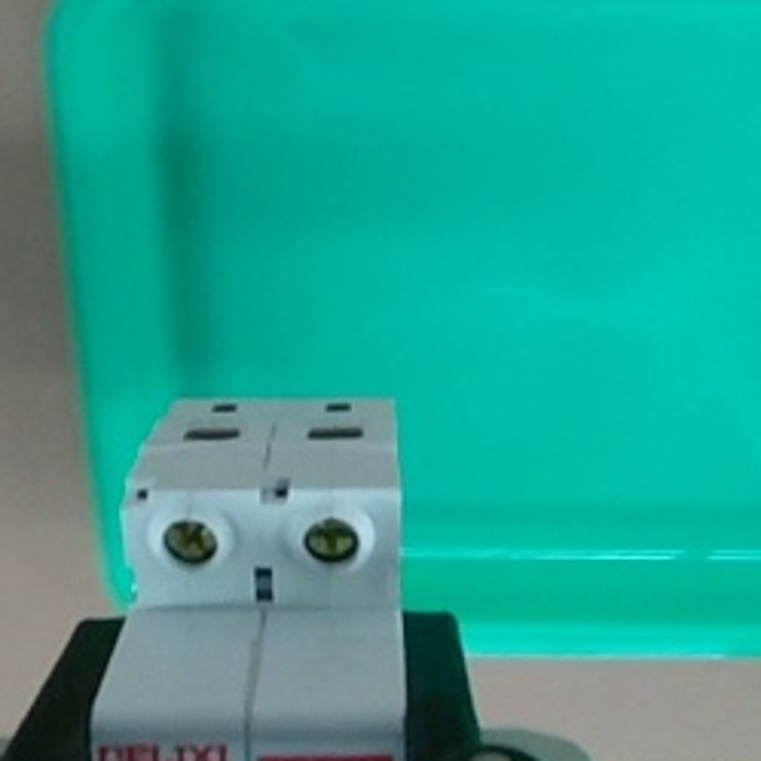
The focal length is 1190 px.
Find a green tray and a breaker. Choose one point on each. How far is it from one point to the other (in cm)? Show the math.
Green tray: pixel (716, 242), depth: about 39.5 cm
Breaker: pixel (249, 731), depth: about 13.3 cm
Difference across the image: about 14.7 cm
Depth difference = 39.5 - 13.3 = 26.2 cm
Total distance = sqrt(difference across the image^2 + depth difference^2) = sqrt(14.7^2 + 26.2^2) = 30.0 cm
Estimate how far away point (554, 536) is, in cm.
44.9
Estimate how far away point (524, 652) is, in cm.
43.9
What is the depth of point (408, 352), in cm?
41.6
